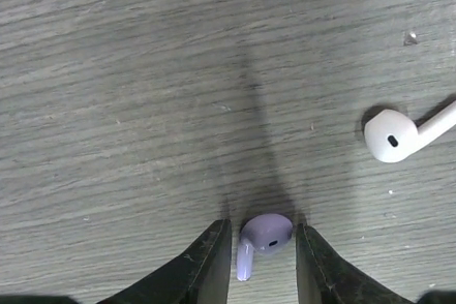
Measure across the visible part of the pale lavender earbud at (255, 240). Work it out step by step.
Physical size ≈ 1.3 cm
Edge pixels: (244, 228), (268, 254)
Apparent size = √((268 - 244)² + (254 - 228)²) = 35 px
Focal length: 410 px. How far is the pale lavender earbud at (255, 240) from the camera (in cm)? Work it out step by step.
Depth = focal length · physical size / apparent size = 410 · 1.3 / 35 = 15.2 cm
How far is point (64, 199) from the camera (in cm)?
14.7
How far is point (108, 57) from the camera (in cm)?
12.2
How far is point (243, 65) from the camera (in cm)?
12.3
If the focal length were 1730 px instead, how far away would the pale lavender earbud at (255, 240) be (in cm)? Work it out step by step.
Depth = focal length · physical size / apparent size = 1730 · 1.3 / 35 = 64.3 cm
